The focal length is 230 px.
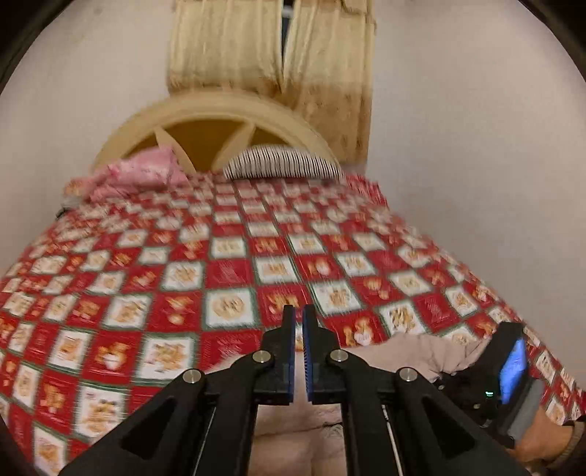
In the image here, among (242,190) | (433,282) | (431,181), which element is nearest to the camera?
(433,282)

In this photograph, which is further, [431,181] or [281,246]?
[431,181]

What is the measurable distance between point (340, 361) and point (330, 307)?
310mm

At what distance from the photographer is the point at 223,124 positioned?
1.19m

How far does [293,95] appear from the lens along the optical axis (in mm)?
1240

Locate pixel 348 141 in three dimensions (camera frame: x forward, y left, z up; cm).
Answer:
(146.2, -38.8, 79.0)

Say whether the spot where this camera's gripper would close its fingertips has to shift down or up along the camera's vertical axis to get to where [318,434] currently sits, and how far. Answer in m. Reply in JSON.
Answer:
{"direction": "down", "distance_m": 0.152}

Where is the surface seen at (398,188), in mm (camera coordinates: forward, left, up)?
(1651, -846, 512)

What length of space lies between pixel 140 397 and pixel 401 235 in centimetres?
79.3

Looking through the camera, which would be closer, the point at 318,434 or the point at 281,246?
the point at 318,434

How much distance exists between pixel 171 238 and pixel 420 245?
743 millimetres

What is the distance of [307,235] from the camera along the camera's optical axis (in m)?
0.62

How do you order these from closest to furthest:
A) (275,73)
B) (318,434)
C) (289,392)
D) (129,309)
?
(289,392) → (318,434) → (129,309) → (275,73)

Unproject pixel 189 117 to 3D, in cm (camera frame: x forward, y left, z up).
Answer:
(109.6, 64.6, 82.0)

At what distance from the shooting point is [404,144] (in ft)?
4.79

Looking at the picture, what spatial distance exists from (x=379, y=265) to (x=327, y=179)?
0.81 meters

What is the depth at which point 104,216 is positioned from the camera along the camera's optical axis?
0.63 m

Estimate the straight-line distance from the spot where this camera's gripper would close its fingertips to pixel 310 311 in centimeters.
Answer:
2.3

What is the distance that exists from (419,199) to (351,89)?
3.116 ft

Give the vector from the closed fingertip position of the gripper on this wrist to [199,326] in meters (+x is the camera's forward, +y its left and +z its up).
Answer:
(0.174, 0.144, -0.079)

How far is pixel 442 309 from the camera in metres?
0.38

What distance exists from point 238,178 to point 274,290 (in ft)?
2.79

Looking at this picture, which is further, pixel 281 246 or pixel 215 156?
pixel 215 156

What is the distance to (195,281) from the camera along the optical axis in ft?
1.30

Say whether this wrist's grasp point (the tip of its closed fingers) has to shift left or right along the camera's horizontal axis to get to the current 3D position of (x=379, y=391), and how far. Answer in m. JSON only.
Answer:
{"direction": "right", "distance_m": 0.029}

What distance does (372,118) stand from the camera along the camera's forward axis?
147.1 centimetres

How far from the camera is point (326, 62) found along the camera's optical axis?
1145mm
